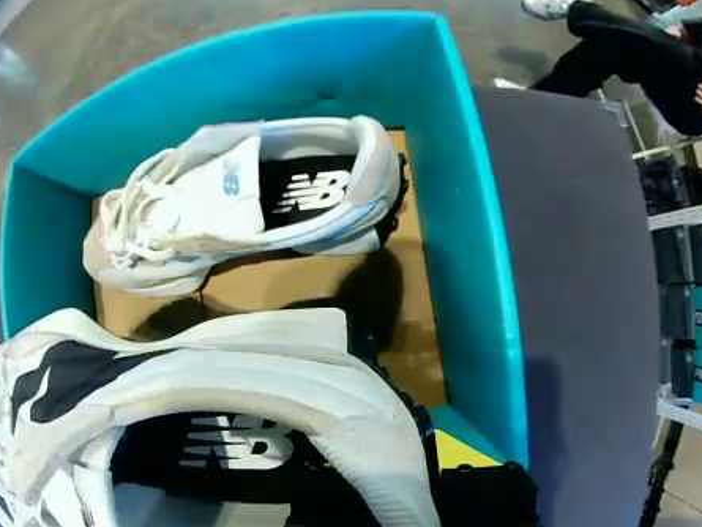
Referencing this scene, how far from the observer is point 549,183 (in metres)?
0.309

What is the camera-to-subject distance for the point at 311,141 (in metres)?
0.229

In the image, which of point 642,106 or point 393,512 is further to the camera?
point 642,106

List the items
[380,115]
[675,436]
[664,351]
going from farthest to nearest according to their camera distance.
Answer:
[675,436] > [664,351] > [380,115]

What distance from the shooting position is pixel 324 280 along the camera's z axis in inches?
11.37

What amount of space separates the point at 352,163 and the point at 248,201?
0.311 ft

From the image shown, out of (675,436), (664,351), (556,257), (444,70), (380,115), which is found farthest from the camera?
(675,436)

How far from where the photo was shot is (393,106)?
10.29 inches

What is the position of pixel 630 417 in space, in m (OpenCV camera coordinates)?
(0.354, 0.191, 0.279)

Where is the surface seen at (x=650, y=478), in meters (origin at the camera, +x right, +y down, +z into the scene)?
(1.633, 1.171, 0.970)

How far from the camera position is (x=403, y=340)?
0.284m

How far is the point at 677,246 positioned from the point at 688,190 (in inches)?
11.70

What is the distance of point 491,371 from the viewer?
0.176 meters

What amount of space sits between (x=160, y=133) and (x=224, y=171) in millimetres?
110

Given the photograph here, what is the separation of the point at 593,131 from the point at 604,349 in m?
0.277

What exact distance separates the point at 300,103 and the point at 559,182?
278mm

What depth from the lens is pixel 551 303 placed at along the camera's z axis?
0.295 m

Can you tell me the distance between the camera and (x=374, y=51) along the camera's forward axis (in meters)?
0.196

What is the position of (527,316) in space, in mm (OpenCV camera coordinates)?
(175, 50, 294)

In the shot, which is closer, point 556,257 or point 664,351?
point 556,257

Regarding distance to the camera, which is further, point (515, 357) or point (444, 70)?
point (444, 70)

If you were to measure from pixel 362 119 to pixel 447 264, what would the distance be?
0.120m

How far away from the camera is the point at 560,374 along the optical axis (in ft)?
0.940
